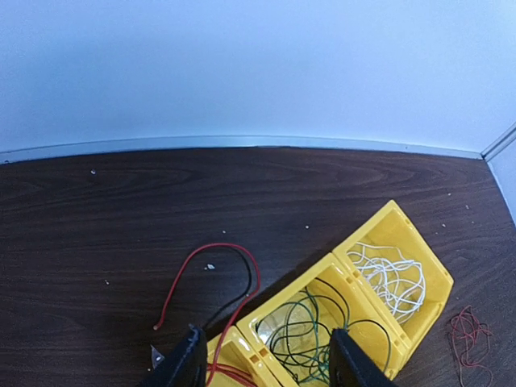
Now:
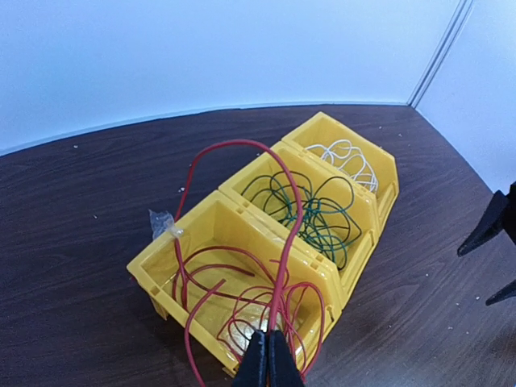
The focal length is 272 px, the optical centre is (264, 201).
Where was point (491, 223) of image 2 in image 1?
moved
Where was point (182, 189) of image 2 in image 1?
[210, 266]
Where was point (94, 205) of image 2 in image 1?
[107, 266]
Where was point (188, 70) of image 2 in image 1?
[242, 94]
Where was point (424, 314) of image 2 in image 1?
out of view
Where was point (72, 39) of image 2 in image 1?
[89, 43]
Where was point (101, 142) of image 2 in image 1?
[124, 172]
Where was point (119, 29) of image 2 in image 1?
[152, 35]
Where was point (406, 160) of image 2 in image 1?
[465, 244]
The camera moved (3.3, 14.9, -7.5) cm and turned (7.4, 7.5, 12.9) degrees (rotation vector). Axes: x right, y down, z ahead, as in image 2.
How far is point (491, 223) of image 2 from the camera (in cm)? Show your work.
Same point in image 1: it moved, so can't triangulate
Depth by eye ≈ 20.7 cm
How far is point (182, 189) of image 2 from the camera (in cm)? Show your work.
Same point in image 1: (210, 266)
Lens distortion: small
With the camera's turn undone = (210, 266) rotated by (-7.4, -7.5, -12.9) degrees = (190, 323)
Parallax in y = 323 − 189 = 134 px
Pixels from centre = 323 − 201 = 122 px
Depth = (focal length × move down − pixels from centre × move ahead) / parallax = (272 × 14.9 − 122 × (-7.5)) / 134 = (4052.8 − (-915)) / 134 = 4967.8 / 134 = 37.1 cm
